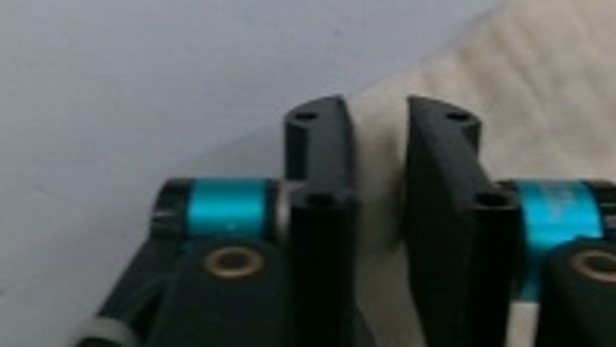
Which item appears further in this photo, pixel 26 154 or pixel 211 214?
pixel 26 154

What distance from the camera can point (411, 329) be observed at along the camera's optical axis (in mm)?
95

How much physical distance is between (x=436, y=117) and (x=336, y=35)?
3.9cm

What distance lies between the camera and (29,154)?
0.366 feet

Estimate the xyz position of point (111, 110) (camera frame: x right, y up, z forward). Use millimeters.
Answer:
(-34, 11, 116)

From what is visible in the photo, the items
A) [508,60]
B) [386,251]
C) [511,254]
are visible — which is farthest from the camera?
[508,60]

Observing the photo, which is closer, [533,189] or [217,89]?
[533,189]

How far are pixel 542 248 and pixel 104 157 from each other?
0.071 meters

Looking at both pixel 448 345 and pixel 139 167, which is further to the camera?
pixel 139 167

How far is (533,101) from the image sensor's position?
0.107 meters

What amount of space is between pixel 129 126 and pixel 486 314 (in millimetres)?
67

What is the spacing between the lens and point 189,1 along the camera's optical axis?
0.409ft

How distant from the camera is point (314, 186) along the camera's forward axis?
0.076 metres

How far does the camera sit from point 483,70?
0.112 meters

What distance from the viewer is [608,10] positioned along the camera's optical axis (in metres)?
0.134

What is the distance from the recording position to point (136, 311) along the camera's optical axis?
2.75 inches

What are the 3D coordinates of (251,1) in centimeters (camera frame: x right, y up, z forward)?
(-1.1, 3.2, 12.6)

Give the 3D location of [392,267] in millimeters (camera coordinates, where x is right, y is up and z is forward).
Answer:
(12, -13, 95)

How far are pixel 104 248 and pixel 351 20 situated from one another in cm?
6.0

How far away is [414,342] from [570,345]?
0.116ft

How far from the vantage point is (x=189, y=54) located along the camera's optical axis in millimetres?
121

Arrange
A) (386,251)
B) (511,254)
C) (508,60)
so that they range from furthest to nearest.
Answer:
1. (508,60)
2. (386,251)
3. (511,254)

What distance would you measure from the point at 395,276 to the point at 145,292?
3.7 centimetres
